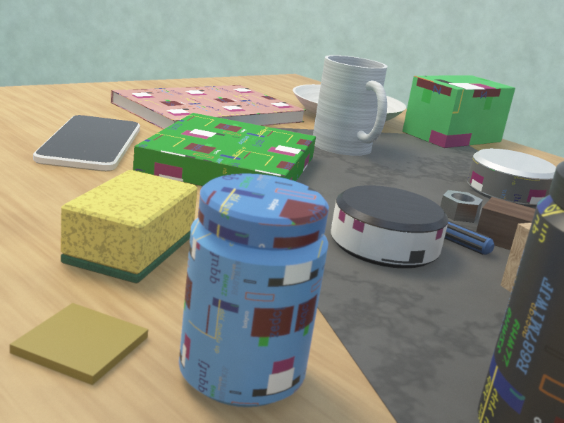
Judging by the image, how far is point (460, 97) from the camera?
0.81 m

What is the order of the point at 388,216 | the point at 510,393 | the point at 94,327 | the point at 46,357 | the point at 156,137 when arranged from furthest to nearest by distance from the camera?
the point at 156,137 > the point at 388,216 > the point at 94,327 > the point at 46,357 > the point at 510,393

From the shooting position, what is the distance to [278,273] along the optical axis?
0.948 ft

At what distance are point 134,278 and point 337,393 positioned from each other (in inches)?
5.85

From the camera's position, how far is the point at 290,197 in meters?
0.31

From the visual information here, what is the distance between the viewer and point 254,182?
1.053 feet

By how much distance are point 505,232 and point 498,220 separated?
11 mm

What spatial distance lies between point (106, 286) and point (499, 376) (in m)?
0.23

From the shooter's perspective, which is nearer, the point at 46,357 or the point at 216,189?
the point at 216,189

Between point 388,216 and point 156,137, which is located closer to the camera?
point 388,216

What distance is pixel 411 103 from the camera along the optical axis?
2.811 ft

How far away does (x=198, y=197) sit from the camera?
564 millimetres

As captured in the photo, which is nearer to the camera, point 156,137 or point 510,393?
point 510,393

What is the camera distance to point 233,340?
11.82 inches

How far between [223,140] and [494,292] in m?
0.29

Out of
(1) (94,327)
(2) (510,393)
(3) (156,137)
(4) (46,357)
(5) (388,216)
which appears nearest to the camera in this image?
(2) (510,393)

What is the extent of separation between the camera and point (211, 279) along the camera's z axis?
295mm

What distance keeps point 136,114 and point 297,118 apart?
201mm

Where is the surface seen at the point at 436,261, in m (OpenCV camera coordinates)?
(0.116, 0.038, 0.506)

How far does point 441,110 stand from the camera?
0.82m

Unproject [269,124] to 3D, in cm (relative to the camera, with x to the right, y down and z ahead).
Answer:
(-1.5, -10.6, 81.9)

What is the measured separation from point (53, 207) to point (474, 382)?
1.063 feet

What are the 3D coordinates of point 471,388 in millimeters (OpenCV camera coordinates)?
(101, 94, 358)
